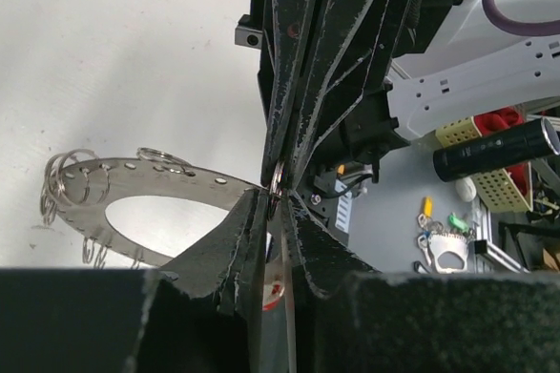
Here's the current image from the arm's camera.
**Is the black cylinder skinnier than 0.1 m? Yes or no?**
yes

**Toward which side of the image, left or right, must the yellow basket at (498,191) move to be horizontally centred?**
left

